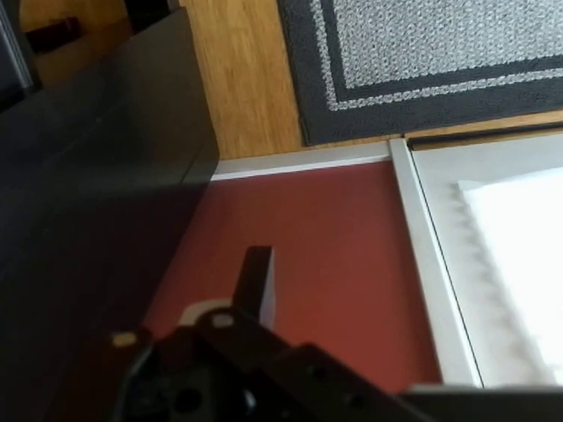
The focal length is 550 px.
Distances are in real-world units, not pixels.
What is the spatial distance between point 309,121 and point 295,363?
1.306 meters

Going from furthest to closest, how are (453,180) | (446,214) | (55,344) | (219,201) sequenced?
(219,201), (453,180), (446,214), (55,344)

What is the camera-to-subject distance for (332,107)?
1.351 metres

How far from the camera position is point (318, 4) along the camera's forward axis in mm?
1238

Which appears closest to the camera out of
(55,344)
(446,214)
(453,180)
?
(55,344)

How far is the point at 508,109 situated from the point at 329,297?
77.6cm

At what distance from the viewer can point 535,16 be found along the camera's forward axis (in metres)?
1.202

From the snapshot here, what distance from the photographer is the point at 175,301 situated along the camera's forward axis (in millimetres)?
913

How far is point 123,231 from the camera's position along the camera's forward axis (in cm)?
85.3

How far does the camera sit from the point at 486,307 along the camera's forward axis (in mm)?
762

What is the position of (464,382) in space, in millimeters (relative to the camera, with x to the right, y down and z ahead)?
(215, 201, 629)

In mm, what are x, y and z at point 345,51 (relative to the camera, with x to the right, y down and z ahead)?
(153, -378, 1282)

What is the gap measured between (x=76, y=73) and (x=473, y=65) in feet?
2.969

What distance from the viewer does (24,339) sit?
0.602 meters

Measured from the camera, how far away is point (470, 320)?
2.446 feet

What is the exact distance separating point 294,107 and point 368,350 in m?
0.783

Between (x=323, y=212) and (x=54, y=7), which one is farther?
(x=54, y=7)

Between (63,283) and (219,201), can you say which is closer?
(63,283)

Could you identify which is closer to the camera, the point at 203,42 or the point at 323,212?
the point at 323,212

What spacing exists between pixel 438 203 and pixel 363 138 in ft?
1.262

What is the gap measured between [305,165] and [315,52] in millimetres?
268

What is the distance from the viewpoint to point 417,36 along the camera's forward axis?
1248mm

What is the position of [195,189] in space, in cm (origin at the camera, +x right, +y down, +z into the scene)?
(-18.7, -4.9, 122.0)
